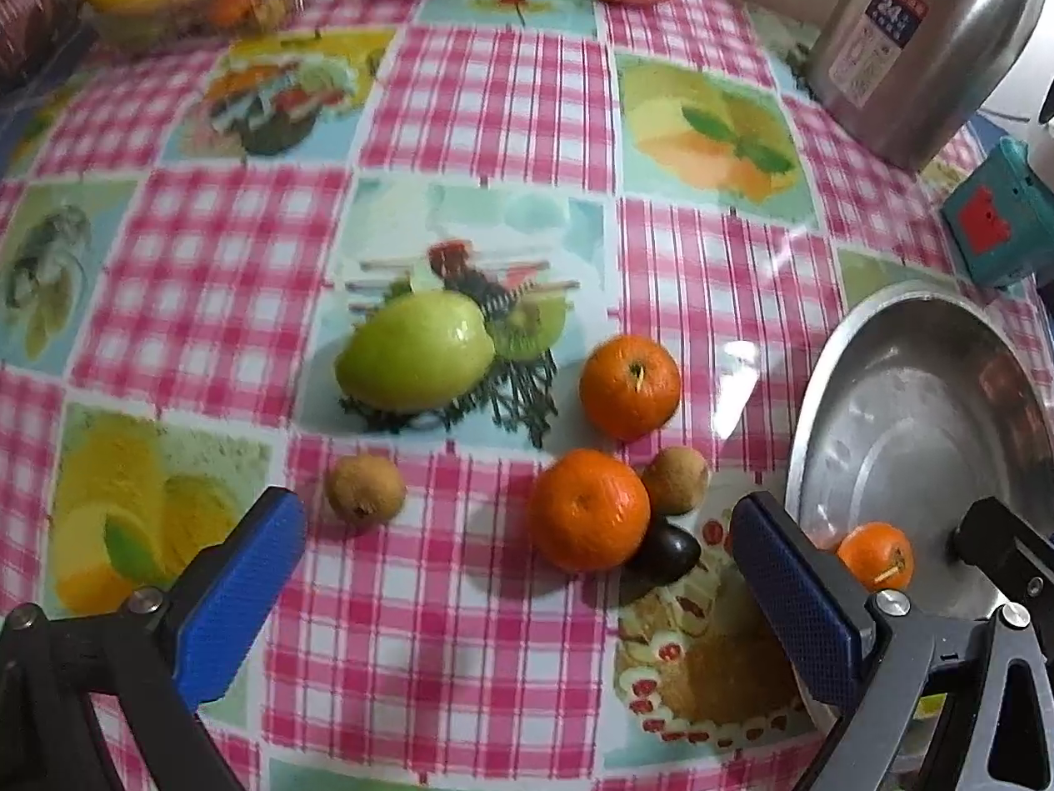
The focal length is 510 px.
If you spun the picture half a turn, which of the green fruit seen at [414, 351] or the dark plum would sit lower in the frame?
The green fruit
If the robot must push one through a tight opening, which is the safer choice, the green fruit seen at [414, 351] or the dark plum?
The dark plum
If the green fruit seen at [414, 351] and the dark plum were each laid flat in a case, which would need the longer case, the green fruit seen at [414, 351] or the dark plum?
The green fruit
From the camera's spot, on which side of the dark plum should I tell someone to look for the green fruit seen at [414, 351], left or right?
Left
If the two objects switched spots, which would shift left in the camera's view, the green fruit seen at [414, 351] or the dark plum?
The dark plum
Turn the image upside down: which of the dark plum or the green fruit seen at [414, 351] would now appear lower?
The green fruit
